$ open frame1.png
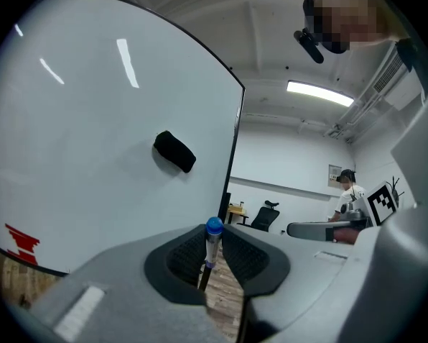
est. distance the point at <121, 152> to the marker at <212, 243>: 26cm.
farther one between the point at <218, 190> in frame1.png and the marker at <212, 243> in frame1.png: The point at <218, 190> in frame1.png.
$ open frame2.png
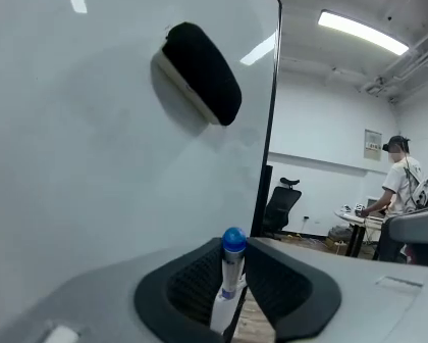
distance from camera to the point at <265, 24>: 28cm.
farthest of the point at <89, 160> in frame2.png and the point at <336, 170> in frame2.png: The point at <336, 170> in frame2.png.
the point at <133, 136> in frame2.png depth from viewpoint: 13cm.
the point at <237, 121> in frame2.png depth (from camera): 25cm.
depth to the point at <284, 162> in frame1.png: 240cm.
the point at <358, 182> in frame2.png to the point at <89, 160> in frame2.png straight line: 339cm.
